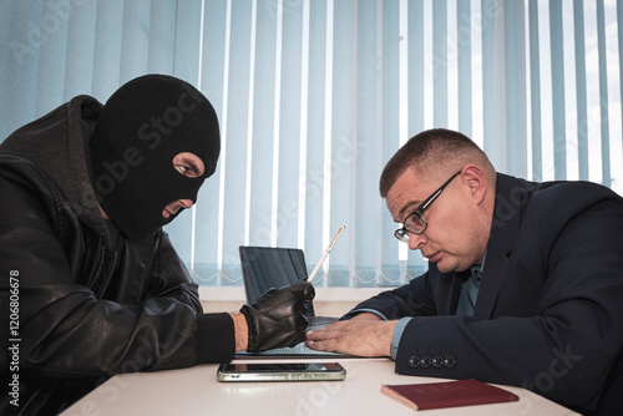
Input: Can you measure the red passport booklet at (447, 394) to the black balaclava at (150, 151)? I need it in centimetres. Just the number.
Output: 54.6
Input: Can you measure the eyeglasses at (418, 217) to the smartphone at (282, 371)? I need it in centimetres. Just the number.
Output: 39.9
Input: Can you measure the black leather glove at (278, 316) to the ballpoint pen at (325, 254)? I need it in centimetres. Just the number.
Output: 13.2
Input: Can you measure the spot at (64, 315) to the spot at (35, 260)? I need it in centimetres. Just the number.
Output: 7.7
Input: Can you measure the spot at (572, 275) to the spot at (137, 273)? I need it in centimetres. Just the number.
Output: 65.3
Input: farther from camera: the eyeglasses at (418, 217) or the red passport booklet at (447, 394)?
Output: eyeglasses
